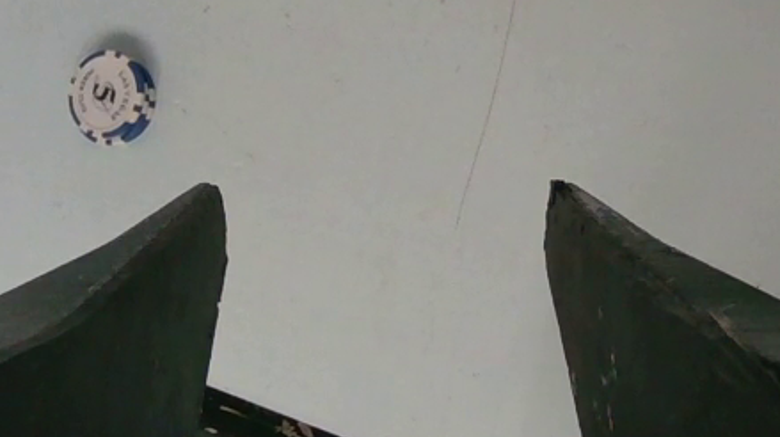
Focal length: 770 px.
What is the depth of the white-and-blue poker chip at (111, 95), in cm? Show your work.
True span ≈ 4.3 cm
Endpoints: (111, 50), (111, 144)
Apparent span = 144 - 50 = 94 px
Distance = focal length × true span / apparent span = 770 × 4.3 / 94 = 35.2 cm
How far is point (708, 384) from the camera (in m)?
0.074
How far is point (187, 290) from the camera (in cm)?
11.9
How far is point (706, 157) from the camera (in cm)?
27.3
